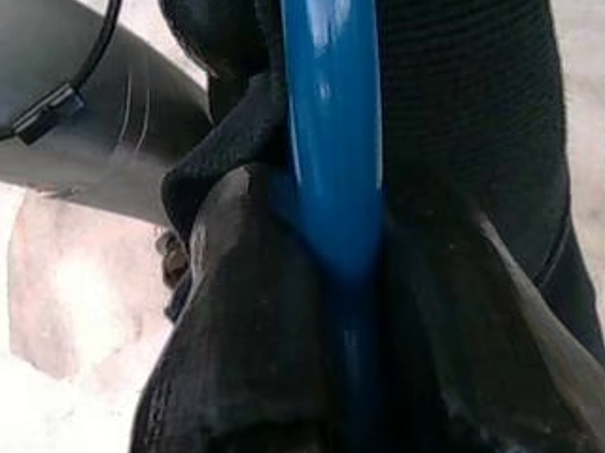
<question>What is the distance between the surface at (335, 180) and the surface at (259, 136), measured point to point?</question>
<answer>21mm</answer>
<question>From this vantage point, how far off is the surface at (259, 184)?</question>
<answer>84mm</answer>
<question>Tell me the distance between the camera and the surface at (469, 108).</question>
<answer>110mm</answer>
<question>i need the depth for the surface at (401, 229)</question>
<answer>76mm</answer>
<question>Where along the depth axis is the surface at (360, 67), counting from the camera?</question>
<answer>73mm</answer>
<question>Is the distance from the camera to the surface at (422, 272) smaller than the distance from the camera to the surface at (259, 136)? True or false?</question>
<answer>true</answer>
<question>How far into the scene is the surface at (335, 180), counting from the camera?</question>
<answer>73mm</answer>
